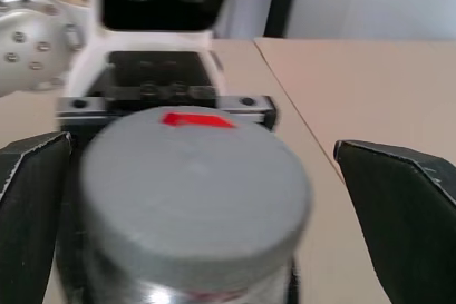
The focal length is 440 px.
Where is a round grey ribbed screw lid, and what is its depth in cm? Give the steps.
Position in the image: (196, 206)
Endpoints: (82, 170), (302, 225)
Span in pixels = √((302 − 82)² + (225 − 170)²) = 227 px
Real span ≈ 4.6 cm
Depth = focal length × real span ÷ span in pixels = 440 × 4.6 ÷ 227 = 8.9 cm
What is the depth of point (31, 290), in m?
0.071
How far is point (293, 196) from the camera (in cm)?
8.9
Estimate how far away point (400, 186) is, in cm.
7.7
